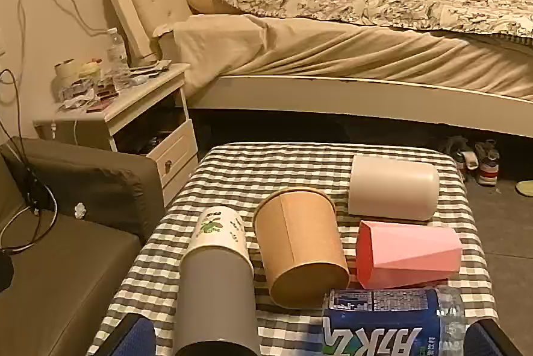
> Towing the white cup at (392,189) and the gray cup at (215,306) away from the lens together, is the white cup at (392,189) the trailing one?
no
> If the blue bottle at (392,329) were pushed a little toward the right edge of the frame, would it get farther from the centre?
yes
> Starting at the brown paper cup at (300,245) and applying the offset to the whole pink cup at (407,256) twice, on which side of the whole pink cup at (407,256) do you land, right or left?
right
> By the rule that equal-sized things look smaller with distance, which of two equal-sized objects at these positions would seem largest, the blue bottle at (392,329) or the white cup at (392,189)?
the blue bottle
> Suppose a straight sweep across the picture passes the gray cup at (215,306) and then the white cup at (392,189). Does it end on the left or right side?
right
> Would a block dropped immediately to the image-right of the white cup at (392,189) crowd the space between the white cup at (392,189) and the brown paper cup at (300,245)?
no
